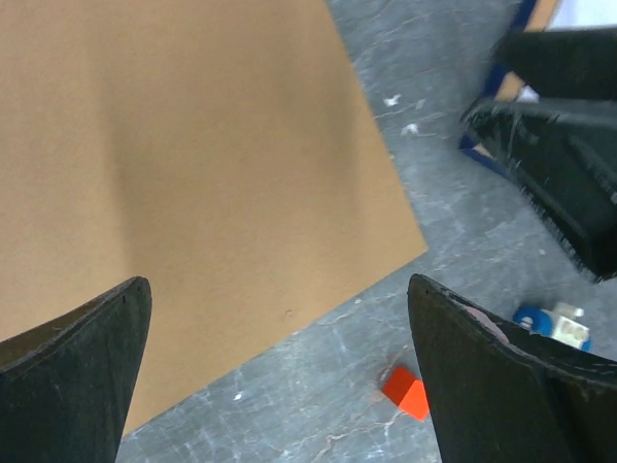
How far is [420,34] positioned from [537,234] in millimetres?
186

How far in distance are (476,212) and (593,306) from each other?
15.8 centimetres

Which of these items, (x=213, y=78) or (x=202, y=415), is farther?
(x=202, y=415)

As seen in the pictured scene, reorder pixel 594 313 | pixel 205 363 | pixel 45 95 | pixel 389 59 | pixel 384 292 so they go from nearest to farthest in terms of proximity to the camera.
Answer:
1. pixel 45 95
2. pixel 205 363
3. pixel 389 59
4. pixel 384 292
5. pixel 594 313

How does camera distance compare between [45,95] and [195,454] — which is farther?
[195,454]

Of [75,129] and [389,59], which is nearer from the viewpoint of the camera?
[75,129]

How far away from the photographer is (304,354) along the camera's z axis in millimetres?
312

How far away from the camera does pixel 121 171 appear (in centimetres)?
25.4

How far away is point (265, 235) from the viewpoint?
11.37 inches

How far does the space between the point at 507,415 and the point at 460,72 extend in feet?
0.965

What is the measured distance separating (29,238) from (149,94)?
4.22 inches

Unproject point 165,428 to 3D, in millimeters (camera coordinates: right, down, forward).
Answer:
(-94, 128, 284)

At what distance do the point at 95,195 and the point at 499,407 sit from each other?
0.771ft

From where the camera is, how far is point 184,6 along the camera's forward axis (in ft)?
0.832

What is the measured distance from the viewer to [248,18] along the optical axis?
0.268m

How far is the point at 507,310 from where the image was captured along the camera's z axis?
0.371 metres

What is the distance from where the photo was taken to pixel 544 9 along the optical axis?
32.3 cm

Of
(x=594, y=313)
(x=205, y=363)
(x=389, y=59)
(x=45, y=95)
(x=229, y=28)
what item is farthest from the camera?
(x=594, y=313)

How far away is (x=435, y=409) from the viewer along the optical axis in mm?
125

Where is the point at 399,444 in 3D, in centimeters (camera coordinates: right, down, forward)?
(7.0, 16.7, 35.1)

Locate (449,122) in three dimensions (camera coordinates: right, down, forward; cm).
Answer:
(10.2, -8.0, 33.0)

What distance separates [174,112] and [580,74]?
0.699 ft

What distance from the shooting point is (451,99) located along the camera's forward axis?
328 millimetres
